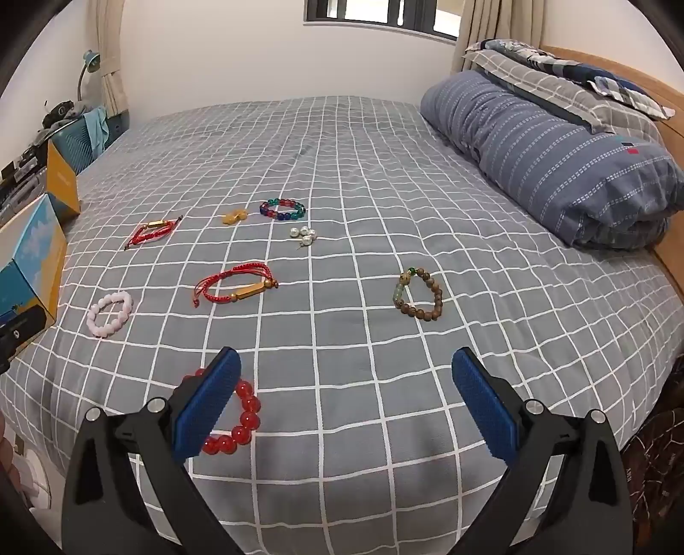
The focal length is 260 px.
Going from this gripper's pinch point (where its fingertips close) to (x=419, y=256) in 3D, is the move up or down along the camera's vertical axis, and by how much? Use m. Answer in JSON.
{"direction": "up", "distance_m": 0.062}

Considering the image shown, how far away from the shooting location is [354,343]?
224 mm

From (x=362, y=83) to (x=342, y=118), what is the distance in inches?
12.35

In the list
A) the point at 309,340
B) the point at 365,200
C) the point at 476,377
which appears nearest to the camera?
the point at 476,377

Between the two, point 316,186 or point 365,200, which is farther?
point 316,186

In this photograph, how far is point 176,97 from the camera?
33.07 inches

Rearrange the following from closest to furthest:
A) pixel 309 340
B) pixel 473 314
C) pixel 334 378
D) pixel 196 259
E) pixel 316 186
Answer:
pixel 334 378, pixel 309 340, pixel 473 314, pixel 196 259, pixel 316 186

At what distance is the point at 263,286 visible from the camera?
0.251 m

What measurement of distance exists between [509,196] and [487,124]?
8.08 inches

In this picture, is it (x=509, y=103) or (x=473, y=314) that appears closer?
(x=473, y=314)

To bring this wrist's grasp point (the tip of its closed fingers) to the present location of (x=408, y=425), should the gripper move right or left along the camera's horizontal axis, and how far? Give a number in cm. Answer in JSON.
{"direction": "right", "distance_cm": 4.3}

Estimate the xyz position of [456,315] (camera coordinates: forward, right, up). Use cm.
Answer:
(24.8, 10.8, -3.7)

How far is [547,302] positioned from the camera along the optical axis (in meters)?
0.261

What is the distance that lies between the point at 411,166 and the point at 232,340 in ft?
1.731

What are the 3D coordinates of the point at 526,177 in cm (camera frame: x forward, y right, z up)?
(38.7, 33.2, 19.0)

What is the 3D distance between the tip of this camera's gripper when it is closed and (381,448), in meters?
0.090

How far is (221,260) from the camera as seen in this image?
27.7cm

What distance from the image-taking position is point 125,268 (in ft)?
0.833

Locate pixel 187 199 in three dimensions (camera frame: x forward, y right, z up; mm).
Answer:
(393, -291, 142)

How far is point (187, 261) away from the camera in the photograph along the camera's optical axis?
0.269 metres

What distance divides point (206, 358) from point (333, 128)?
815mm

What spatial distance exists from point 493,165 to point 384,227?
37.1cm

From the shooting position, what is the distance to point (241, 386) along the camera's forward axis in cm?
17.8

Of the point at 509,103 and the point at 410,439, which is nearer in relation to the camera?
the point at 410,439

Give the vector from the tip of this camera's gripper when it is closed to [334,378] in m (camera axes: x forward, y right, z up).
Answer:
(0.069, -0.013, -0.043)

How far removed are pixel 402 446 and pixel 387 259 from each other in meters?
0.199

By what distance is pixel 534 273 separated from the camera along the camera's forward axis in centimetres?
29.3
